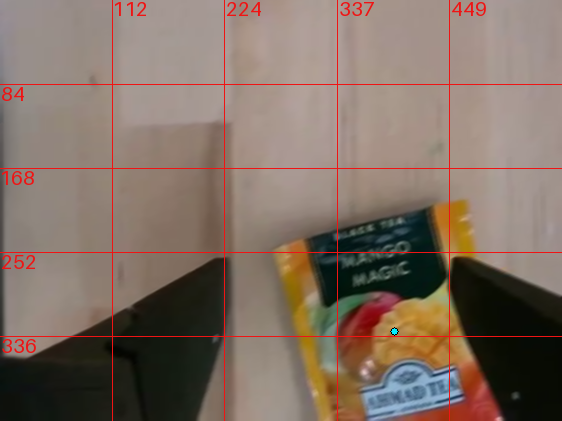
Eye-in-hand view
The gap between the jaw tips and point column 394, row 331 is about 3.7 cm.
